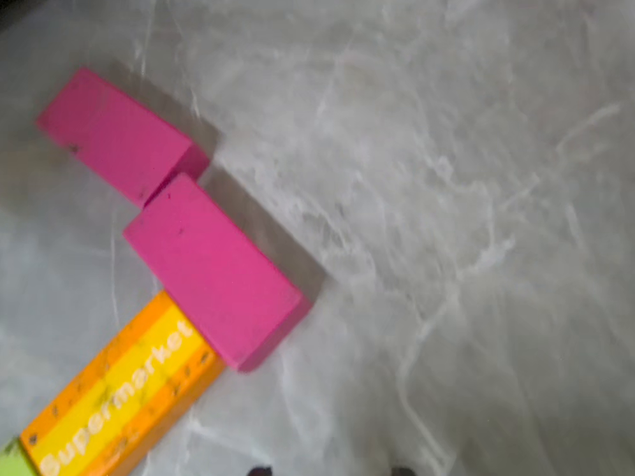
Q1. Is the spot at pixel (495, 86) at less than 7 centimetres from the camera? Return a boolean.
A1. False

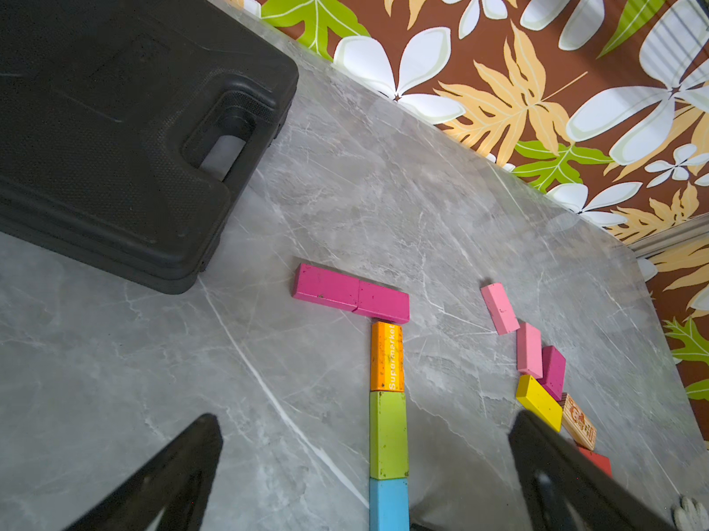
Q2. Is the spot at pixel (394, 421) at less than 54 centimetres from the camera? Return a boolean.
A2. True

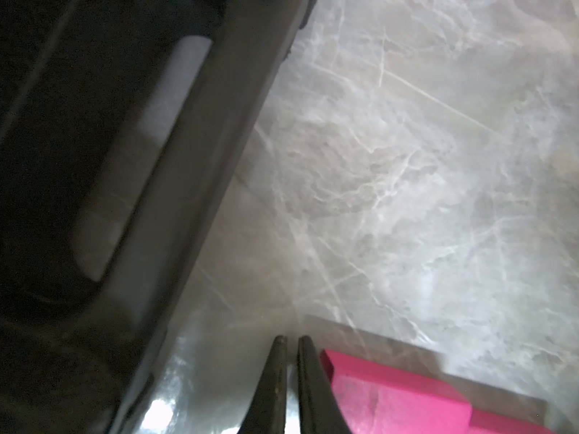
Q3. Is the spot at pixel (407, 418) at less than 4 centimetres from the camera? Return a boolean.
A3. False

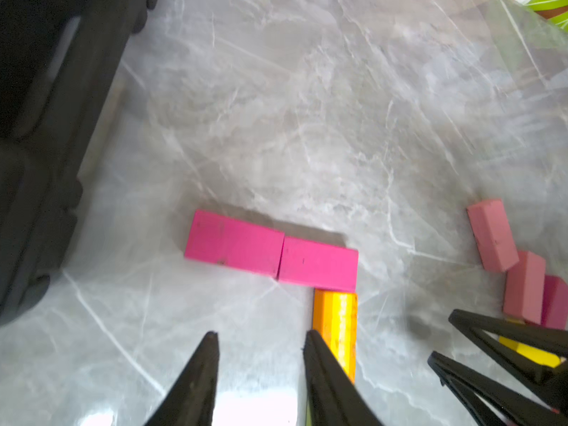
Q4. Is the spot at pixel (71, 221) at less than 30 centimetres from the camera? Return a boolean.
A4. True

